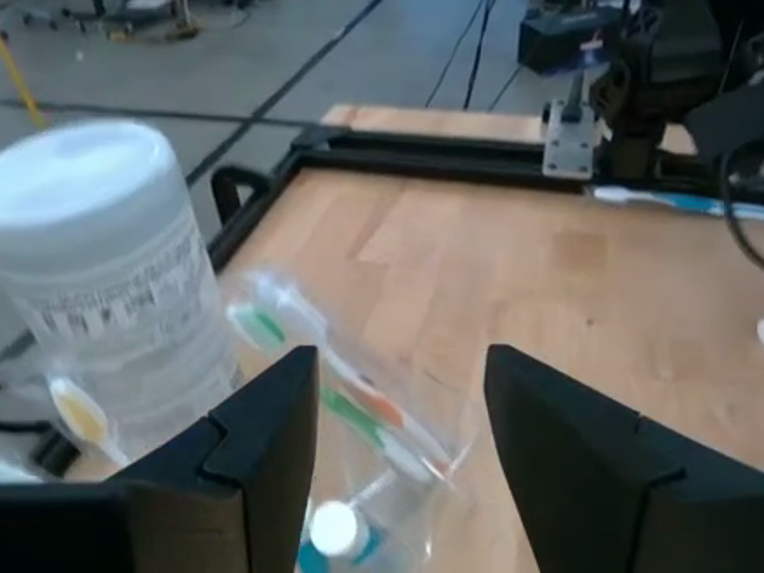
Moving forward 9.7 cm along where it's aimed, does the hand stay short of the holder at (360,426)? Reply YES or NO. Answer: YES
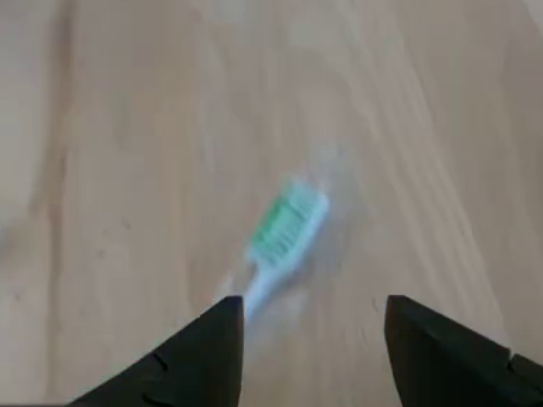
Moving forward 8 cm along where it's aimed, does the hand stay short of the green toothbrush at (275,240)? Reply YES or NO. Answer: NO
